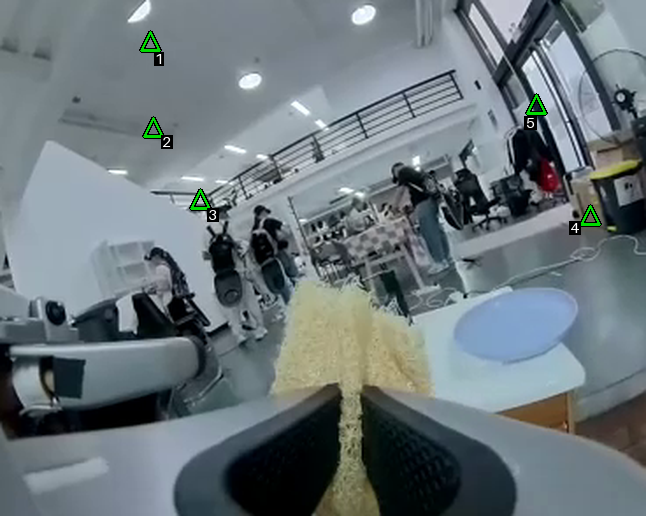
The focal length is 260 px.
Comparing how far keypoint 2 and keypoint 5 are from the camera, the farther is keypoint 2.
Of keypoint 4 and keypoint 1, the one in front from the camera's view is keypoint 4.
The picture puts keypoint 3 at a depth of 7.97 m.
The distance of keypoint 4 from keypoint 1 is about 7.30 m.
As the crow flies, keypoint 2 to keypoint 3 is 2.58 m.
